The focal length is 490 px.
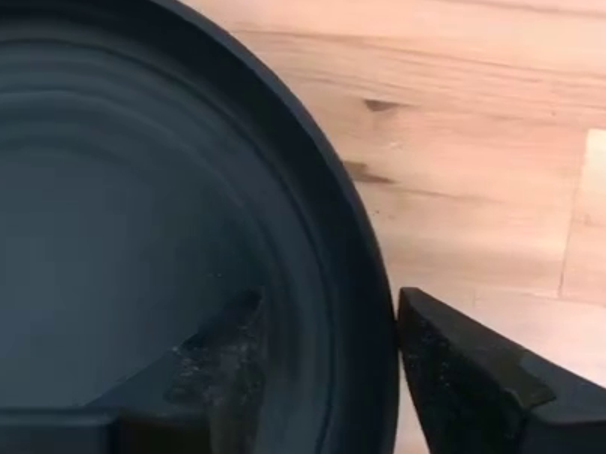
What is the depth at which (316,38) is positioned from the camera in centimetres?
13.5

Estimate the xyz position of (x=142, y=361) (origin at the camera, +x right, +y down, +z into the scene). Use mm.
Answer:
(-44, 36, 131)

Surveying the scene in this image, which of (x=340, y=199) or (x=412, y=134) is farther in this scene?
(x=412, y=134)

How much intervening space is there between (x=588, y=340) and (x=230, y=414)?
0.109 m

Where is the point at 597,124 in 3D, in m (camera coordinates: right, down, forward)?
(0.079, -0.028, 0.132)

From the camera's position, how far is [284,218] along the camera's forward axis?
127mm

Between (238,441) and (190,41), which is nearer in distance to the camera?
(238,441)

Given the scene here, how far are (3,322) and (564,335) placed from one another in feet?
0.502

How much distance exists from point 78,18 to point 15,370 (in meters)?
0.095

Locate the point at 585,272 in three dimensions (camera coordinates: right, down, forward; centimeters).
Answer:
(7.6, 1.2, 13.2)

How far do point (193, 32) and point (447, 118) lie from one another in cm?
7.0

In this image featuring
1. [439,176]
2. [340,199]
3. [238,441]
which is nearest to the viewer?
[238,441]

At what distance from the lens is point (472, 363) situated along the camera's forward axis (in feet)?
0.237

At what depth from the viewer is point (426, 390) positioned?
0.090 m

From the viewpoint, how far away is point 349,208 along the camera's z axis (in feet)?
0.366

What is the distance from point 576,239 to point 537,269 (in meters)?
0.013

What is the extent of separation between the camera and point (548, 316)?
0.435ft

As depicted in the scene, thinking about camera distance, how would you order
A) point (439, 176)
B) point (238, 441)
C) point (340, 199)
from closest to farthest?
1. point (238, 441)
2. point (340, 199)
3. point (439, 176)

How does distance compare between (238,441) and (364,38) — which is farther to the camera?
(364,38)

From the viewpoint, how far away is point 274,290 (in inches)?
5.05

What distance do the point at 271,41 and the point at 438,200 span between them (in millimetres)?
64

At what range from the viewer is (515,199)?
13.3 cm

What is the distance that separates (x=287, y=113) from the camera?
114 millimetres
